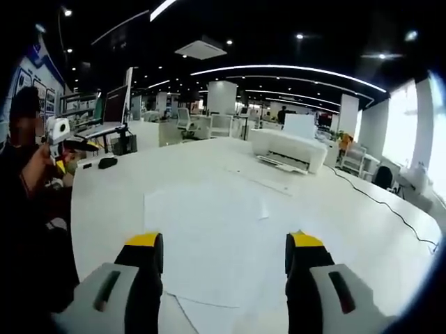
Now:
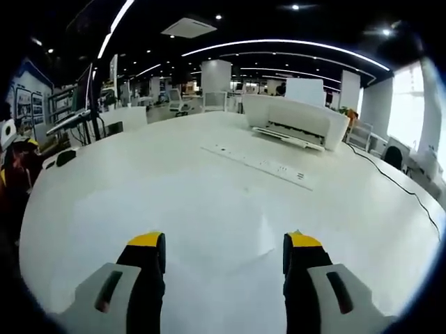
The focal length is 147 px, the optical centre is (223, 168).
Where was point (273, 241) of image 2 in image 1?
[271, 203]
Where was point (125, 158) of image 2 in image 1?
[182, 168]
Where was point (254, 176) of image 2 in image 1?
[261, 181]
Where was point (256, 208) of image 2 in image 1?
[263, 193]
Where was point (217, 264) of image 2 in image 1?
[251, 208]
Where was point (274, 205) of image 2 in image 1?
[271, 193]
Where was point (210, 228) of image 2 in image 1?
[246, 198]
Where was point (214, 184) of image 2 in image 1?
[243, 184]
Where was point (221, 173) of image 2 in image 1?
[244, 179]
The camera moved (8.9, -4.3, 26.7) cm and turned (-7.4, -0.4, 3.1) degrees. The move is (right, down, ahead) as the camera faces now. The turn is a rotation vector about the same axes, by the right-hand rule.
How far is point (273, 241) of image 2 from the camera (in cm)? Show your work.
In image 1: (271, 203)
Lens distortion: too large to triangulate
Depth ≈ 15.1 cm
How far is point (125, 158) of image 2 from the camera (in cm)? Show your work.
In image 1: (182, 168)
Lens distortion: too large to triangulate
Depth ≈ 32.2 cm
